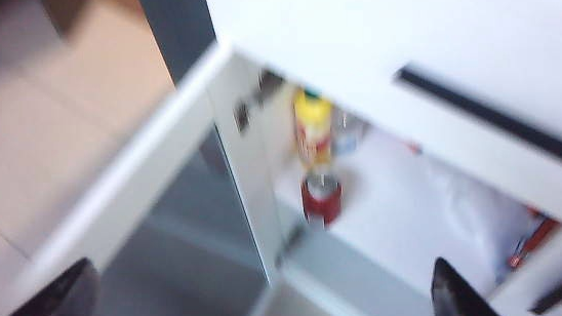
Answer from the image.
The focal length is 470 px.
What width must the gripper clear to close on the red metal can seen at [321, 187]?
6.9 centimeters.
Depth to the yellow bottle seen at [305, 126], please.
75.7 centimeters.
the handle seen at [533, 135] vs the red metal can seen at [321, 187], which is further away
The red metal can.
